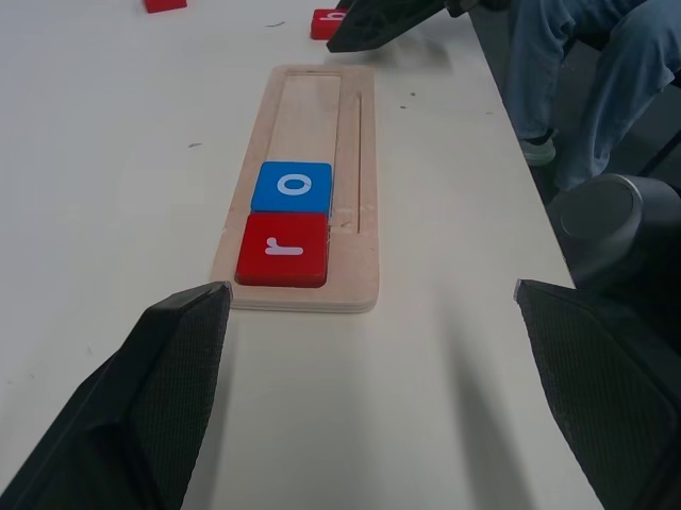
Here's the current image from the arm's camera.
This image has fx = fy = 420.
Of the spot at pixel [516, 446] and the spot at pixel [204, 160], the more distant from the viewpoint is the spot at pixel [204, 160].
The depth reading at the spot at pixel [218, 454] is 12.7cm.
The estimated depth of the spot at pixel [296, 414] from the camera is 13.6cm.
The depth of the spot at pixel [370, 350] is 15.1cm.
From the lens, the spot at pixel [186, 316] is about 7.6cm away.
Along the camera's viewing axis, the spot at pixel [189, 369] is 7.6cm out.
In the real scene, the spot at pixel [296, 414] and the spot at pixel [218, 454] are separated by 2.6cm, point to point.
